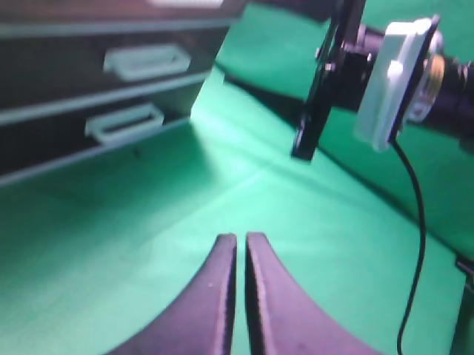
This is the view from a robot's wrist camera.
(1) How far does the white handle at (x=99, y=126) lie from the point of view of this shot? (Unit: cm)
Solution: 44.3 cm
